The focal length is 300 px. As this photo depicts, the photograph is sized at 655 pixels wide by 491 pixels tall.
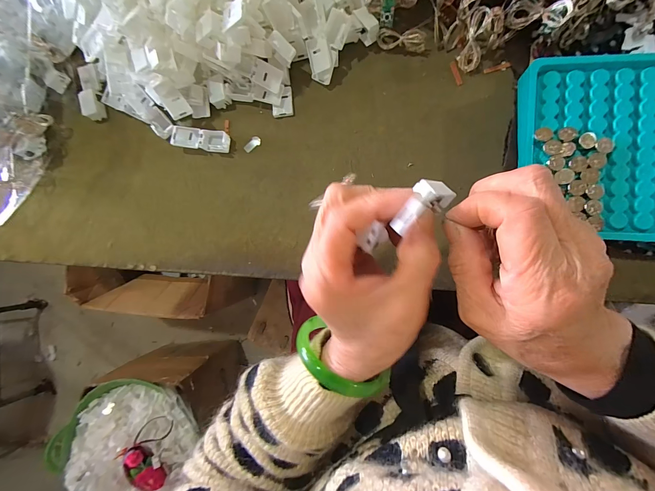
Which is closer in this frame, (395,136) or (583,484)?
(583,484)

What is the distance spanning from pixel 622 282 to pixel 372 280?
0.729ft

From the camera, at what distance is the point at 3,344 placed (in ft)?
3.435

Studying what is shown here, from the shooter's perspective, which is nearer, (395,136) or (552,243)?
(552,243)

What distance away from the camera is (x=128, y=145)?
0.310m

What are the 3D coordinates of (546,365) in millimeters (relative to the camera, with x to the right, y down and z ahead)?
(120, 65, 161)

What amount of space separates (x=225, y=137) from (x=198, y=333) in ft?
3.096

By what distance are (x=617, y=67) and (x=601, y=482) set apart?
268 millimetres

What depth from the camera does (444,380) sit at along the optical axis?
0.856 feet

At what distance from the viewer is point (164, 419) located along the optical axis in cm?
72.8

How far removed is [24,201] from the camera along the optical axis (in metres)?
0.326

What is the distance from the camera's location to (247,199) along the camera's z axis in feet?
0.942

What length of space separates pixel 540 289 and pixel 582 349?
0.058 metres

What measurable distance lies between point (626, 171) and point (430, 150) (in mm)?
137

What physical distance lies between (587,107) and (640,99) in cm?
3.3

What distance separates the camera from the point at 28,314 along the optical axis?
1109mm

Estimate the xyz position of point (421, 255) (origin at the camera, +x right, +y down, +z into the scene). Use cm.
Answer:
(5.0, 0.5, 15.8)

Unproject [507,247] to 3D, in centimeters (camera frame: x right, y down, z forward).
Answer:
(8.2, 0.1, 13.5)

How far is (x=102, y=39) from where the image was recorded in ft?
0.860

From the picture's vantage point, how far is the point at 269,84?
273 mm

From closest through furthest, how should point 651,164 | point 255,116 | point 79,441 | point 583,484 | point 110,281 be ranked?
1. point 583,484
2. point 651,164
3. point 255,116
4. point 79,441
5. point 110,281

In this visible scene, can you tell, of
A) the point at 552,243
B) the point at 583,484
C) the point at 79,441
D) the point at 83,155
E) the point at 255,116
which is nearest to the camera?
the point at 552,243

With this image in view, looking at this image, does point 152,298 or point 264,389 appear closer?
point 264,389
